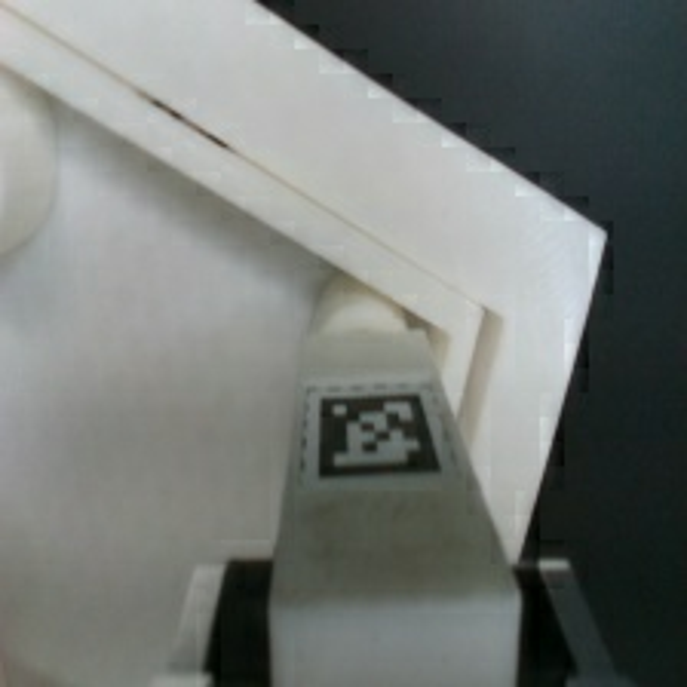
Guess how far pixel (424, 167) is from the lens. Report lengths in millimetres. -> 118 mm
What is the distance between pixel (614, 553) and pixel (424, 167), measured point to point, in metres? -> 0.109 m
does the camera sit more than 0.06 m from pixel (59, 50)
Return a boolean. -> True
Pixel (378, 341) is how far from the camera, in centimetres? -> 10.9 cm
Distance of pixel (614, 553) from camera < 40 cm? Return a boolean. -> True
